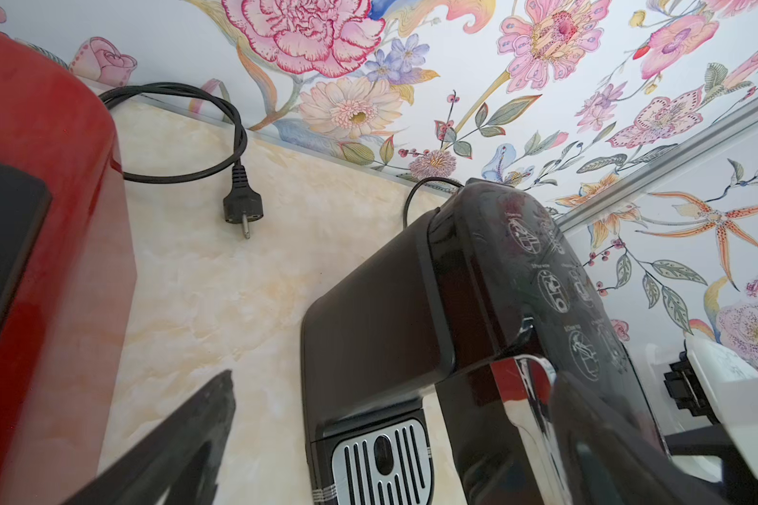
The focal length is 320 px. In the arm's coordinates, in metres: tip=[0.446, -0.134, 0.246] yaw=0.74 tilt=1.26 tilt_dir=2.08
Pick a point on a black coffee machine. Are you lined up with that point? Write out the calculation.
Black coffee machine: pixel (477, 292)
Where the gripper would land if lowered straight down: (216, 464)
Offset right in the picture ≈ 0.065 m
Offset up in the picture ≈ 0.056 m
Picture right, in the arm's axes = (cos(yaw), sin(yaw)) = (cos(0.74), sin(0.74)) = (0.738, 0.674)
Picture up, in the arm's axes = (-sin(yaw), cos(yaw)) = (-0.674, 0.738)
Move = offset right × picture right + offset up × picture up = 0.065 × (0.738, 0.674) + 0.056 × (-0.674, 0.738) = (0.010, 0.085) m
Goal = tip + move = (0.446, -0.134) + (0.010, 0.085) = (0.456, -0.049) m
Length of the move = √(0.010² + 0.085²) = 0.086 m
Lined up (within 0.02 m)? 0.086 ≥ 0.02, so no
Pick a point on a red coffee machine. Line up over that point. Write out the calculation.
Red coffee machine: pixel (35, 246)
Where the gripper would land if lowered straight down: (216, 464)
Offset right in the picture ≈ -0.106 m
Offset up in the picture ≈ 0.036 m
Picture right, in the arm's axes = (cos(yaw), sin(yaw)) = (cos(0.74), sin(0.74)) = (0.738, 0.674)
Picture up, in the arm's axes = (-sin(yaw), cos(yaw)) = (-0.674, 0.738)
Move = offset right × picture right + offset up × picture up = -0.106 × (0.738, 0.674) + 0.036 × (-0.674, 0.738) = (-0.102, -0.045) m
Goal = tip + move = (0.446, -0.134) + (-0.102, -0.045) = (0.344, -0.179) m
Length of the move = √((-0.102)² + (-0.045)²) = 0.111 m
Lined up before moving (within 0.02 m)? 0.111 ≥ 0.02, so no
